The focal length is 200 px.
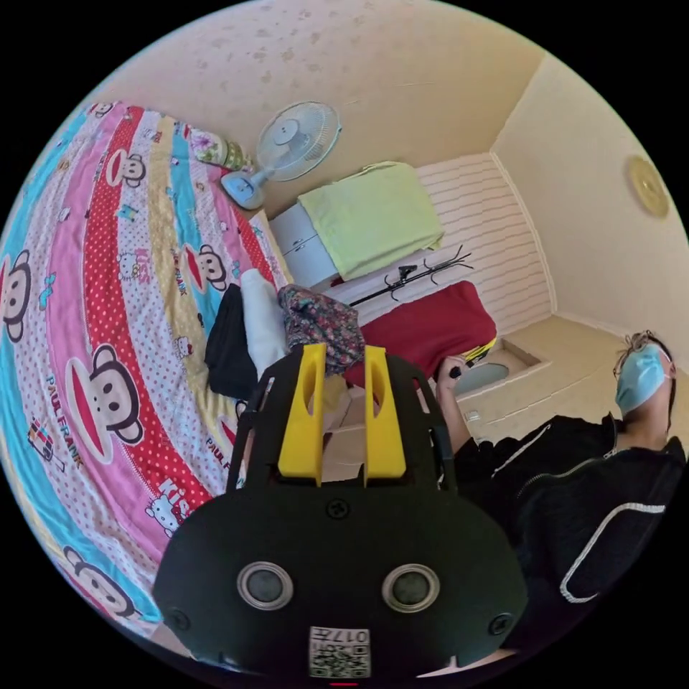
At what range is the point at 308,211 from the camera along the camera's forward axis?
6.137 ft

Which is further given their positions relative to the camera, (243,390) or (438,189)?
(438,189)

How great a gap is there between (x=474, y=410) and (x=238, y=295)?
6.217ft

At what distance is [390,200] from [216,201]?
1.726m

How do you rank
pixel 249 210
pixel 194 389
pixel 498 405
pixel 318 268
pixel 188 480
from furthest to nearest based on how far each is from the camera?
pixel 318 268
pixel 498 405
pixel 249 210
pixel 194 389
pixel 188 480

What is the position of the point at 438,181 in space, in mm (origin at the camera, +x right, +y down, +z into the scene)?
(1130, -2115, 1831)

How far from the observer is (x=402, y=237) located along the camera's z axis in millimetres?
1856

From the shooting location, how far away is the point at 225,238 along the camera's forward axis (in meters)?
0.765

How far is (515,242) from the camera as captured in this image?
6.142 ft

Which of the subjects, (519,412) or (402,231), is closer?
(519,412)

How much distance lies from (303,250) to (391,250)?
3.150 feet

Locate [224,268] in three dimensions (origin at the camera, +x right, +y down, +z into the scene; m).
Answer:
(-0.515, -0.346, 0.711)

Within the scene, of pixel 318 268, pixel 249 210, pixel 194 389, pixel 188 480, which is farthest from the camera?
pixel 318 268

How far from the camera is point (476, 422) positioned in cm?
139.2

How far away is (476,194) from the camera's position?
5.813 feet

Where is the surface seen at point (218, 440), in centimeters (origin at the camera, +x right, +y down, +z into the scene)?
(-37.4, 25.6, 48.3)

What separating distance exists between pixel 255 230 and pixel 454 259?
87.50 inches

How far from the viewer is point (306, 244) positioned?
2027 mm

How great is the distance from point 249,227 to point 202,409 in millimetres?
1006

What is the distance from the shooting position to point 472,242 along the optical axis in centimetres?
202.0

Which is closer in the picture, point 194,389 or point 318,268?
point 194,389

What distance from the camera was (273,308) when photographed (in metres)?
0.594

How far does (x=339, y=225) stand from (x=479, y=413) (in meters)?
2.242
